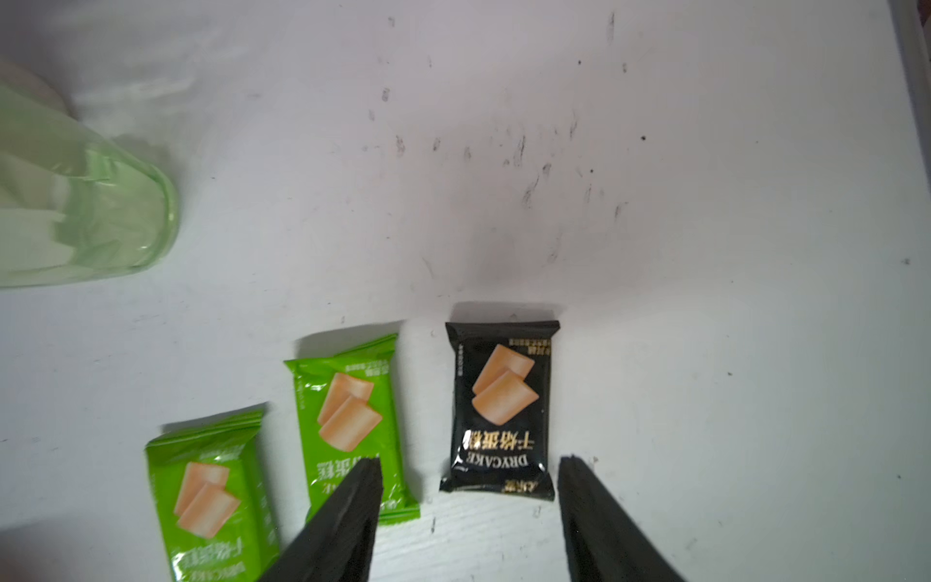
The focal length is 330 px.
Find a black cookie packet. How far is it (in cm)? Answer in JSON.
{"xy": [502, 352], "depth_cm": 14.6}
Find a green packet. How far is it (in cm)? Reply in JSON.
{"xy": [205, 474], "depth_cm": 14.6}
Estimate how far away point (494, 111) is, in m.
0.163
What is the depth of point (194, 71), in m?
0.159
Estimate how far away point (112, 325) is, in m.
0.161
